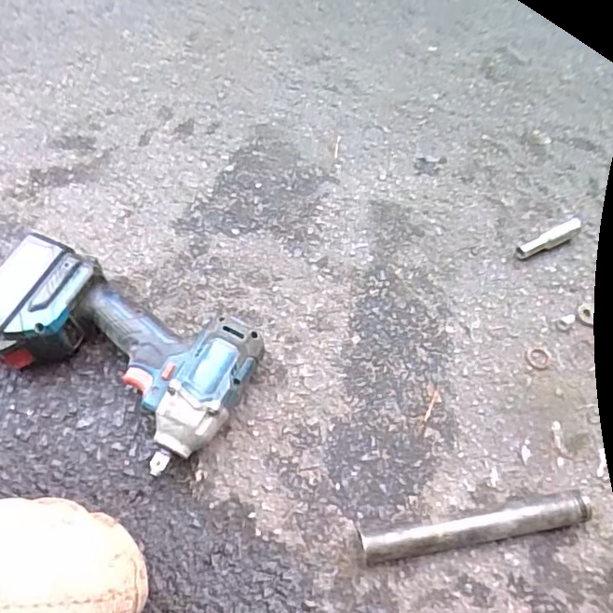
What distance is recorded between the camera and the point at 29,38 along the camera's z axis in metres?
0.73

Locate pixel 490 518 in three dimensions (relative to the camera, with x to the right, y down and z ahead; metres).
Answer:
(0.154, 0.177, 0.462)

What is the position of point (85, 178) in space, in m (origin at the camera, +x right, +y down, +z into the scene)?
(-0.255, -0.148, 0.637)

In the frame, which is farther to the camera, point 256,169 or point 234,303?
point 256,169

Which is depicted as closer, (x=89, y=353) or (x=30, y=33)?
(x=89, y=353)

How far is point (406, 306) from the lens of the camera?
1.901ft

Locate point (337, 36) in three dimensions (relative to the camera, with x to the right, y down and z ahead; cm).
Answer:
(4.3, -37.3, 76.3)

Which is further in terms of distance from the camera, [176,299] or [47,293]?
[176,299]

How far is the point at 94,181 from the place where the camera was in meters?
0.64

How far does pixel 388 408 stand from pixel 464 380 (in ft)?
0.27

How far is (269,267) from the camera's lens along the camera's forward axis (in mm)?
598

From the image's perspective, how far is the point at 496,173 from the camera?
2.198 ft

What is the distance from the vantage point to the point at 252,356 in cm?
50.2

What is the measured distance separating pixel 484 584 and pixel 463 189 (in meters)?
0.42

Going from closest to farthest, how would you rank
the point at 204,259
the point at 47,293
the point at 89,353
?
the point at 47,293, the point at 89,353, the point at 204,259

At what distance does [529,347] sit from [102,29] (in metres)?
0.68

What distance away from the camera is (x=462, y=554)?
46.5 centimetres

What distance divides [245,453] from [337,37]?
0.58 meters

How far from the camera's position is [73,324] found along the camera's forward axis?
19.94 inches

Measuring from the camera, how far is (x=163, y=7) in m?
0.77

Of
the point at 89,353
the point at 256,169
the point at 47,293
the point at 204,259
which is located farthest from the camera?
the point at 256,169

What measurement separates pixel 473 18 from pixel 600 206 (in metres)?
0.34

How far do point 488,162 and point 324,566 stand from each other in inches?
19.50
